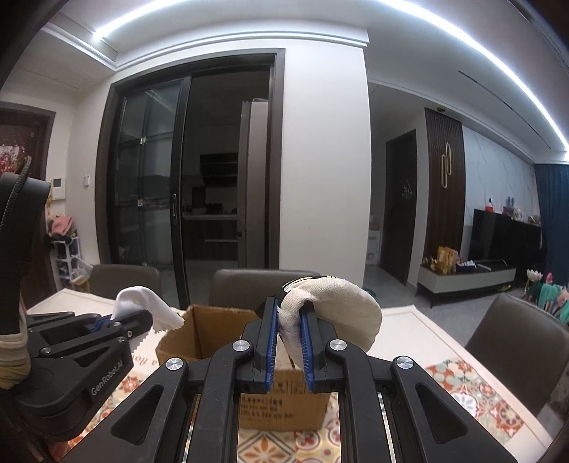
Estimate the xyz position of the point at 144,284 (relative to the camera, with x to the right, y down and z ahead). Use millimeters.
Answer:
(-501, 137, 642)

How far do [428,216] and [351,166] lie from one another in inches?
59.21

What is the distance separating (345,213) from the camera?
4.557 feet

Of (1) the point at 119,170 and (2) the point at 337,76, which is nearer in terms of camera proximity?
(2) the point at 337,76

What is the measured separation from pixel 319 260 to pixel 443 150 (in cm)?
215.3

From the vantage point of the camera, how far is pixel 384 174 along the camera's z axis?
335.3cm

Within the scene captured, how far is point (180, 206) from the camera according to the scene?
1.455m

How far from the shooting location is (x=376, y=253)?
3539mm

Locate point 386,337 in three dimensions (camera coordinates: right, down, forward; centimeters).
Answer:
(26.1, 24.5, 50.6)

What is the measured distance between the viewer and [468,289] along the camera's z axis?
1.947 m

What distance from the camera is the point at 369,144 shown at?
1.291m

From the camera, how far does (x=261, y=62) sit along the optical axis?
1.215 metres

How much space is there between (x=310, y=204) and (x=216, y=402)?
1.368m

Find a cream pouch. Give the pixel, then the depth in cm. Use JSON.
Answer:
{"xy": [341, 310], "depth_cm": 11.3}

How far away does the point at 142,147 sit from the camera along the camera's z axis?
1.337m

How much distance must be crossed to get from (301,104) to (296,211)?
0.727m

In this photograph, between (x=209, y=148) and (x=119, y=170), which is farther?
(x=209, y=148)

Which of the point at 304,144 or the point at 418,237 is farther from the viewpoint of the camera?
the point at 418,237
